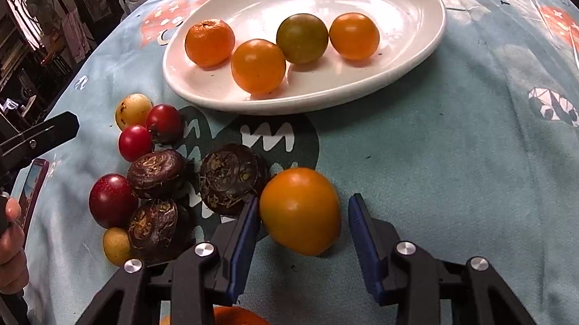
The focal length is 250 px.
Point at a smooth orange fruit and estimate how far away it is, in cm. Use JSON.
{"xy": [299, 202], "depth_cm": 10.3}
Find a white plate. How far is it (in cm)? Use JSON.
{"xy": [407, 10], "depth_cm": 20.8}
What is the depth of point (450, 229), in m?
0.11
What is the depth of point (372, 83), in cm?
12.6
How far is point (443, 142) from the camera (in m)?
0.14
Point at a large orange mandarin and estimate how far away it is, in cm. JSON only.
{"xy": [258, 60], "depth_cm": 15.1}
